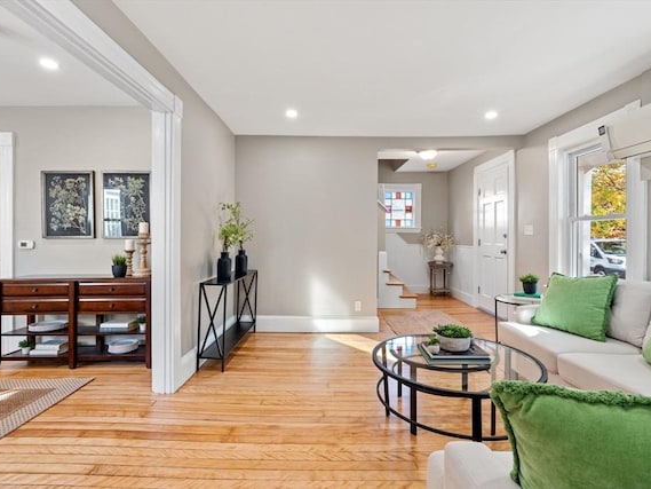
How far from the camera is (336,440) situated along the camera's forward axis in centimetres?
192

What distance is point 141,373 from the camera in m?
2.85

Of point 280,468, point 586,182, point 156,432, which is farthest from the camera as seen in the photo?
point 586,182

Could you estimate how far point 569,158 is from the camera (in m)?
3.41

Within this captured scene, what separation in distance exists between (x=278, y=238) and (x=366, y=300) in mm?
1305

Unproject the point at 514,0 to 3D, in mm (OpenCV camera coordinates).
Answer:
(992, -1277, 1754)

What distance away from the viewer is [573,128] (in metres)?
3.18

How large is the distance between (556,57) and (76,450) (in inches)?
150

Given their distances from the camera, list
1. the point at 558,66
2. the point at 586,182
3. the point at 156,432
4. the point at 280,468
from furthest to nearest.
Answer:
the point at 586,182 > the point at 558,66 > the point at 156,432 > the point at 280,468

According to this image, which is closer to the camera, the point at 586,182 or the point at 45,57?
the point at 45,57

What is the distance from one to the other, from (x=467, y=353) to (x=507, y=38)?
1.93 meters

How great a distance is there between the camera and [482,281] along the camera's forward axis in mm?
5203

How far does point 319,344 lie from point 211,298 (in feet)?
4.03

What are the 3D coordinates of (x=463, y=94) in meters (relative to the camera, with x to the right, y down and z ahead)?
(1.19, -1.28, 2.87)

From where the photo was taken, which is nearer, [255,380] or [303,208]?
[255,380]

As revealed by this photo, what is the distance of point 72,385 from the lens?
103 inches

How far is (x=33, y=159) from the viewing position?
3271mm

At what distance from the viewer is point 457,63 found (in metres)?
2.38

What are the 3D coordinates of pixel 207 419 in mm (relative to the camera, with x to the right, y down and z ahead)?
(-743, 1107, 2147)

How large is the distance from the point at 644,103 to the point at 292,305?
3675mm

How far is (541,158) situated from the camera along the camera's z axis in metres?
3.65

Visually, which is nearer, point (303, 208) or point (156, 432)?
point (156, 432)

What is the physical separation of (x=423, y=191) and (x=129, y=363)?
5579mm
